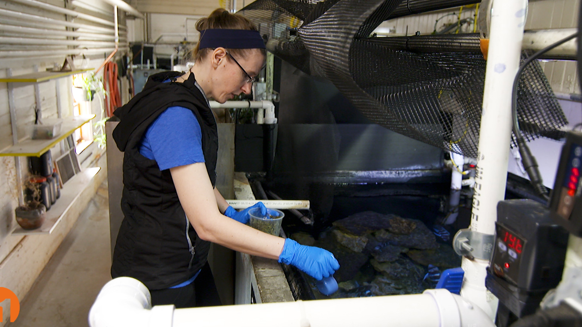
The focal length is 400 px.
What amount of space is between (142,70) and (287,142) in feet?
14.7

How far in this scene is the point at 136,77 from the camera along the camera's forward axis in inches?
283

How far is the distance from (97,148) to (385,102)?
19.5 ft

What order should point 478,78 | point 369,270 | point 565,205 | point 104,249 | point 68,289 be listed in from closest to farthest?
point 565,205, point 478,78, point 369,270, point 68,289, point 104,249

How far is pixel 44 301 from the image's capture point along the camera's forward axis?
315cm

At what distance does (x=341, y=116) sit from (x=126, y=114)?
2897mm

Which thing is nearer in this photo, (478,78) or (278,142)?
(478,78)

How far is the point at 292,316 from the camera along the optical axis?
2.15 feet

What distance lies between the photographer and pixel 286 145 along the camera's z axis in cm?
371

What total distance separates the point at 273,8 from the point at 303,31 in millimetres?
1243

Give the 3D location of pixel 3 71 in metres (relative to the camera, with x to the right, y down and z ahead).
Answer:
(-2.13, -0.68, 2.96)

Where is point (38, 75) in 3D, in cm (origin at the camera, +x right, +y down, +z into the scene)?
(-207, -73, 329)

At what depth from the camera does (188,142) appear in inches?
44.1

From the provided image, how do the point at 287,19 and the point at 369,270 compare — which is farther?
the point at 369,270

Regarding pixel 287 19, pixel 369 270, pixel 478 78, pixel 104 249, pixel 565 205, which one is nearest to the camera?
pixel 565 205

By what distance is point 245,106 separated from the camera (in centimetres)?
320

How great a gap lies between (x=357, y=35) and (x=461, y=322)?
0.80 metres

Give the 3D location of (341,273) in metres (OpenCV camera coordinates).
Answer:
(0.33, 0.72, 2.64)

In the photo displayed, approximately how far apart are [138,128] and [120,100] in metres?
7.19

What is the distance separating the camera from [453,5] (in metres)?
1.29

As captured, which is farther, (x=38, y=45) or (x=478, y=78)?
(x=38, y=45)

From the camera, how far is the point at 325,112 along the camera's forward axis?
12.2 feet

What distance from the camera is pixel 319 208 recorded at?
11.9ft
